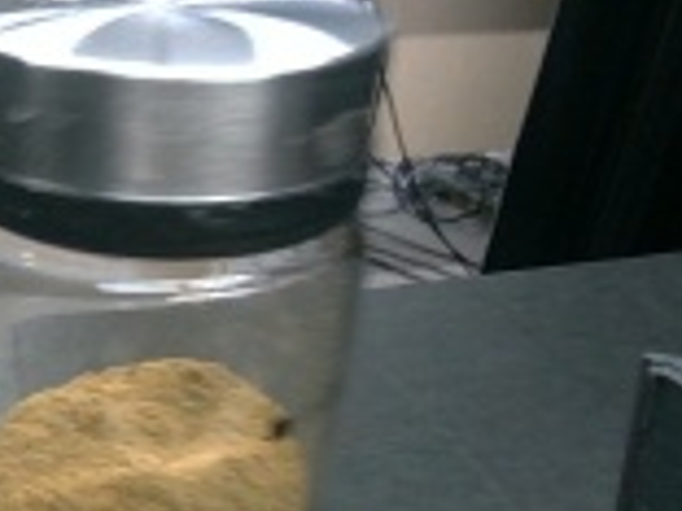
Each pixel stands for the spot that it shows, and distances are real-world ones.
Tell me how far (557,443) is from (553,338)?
0.254 ft

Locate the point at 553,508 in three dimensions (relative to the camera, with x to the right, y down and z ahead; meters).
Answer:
(0.068, 0.085, 0.336)

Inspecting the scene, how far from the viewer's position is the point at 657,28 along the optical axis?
4.372ft

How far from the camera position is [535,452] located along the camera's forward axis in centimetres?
36.2

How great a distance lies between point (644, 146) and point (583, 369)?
1001mm

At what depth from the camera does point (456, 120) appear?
78.38 inches

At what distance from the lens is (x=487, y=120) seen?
2.021 m

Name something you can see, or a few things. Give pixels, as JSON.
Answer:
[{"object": "jar", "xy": [150, 373]}]

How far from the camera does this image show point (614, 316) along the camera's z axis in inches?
18.31

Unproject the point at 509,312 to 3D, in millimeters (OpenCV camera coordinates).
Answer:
(72, 26, 454)

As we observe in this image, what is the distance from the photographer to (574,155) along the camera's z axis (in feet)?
4.815

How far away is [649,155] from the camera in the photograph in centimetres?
136.8

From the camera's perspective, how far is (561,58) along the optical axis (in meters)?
1.393
